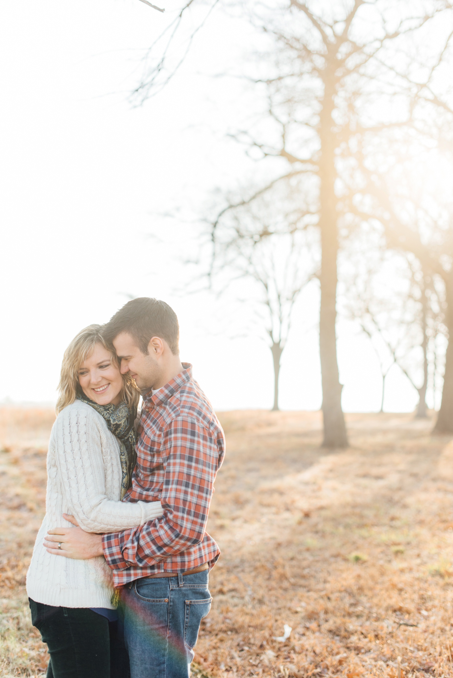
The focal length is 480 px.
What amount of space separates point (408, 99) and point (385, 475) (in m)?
6.43

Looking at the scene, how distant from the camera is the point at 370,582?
177 inches

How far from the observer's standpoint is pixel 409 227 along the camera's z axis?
1395 cm

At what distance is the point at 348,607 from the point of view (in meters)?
4.09

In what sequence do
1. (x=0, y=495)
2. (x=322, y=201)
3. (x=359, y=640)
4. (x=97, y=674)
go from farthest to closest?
(x=322, y=201) → (x=0, y=495) → (x=359, y=640) → (x=97, y=674)

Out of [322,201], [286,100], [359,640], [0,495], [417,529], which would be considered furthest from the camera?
[322,201]

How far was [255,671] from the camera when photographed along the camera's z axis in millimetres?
3331

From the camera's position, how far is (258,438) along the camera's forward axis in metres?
14.9

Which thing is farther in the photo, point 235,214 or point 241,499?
point 235,214

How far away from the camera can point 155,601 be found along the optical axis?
82.5 inches

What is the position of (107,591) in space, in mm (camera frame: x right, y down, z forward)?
(-535, 1133, 2159)

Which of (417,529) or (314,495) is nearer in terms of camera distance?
(417,529)

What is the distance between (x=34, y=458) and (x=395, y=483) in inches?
290

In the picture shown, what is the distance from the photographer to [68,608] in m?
2.07

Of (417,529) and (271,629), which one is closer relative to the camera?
(271,629)

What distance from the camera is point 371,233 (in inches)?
598

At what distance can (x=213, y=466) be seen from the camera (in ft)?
7.07

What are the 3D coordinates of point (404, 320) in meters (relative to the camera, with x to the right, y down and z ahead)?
(10.20, -1.07, 27.54)

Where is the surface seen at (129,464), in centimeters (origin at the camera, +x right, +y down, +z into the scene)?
(-50, 64, 246)

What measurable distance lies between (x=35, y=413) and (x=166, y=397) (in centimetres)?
1576

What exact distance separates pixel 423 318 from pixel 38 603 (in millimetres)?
22168

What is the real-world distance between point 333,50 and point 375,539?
6672 mm

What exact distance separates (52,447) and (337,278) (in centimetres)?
1110
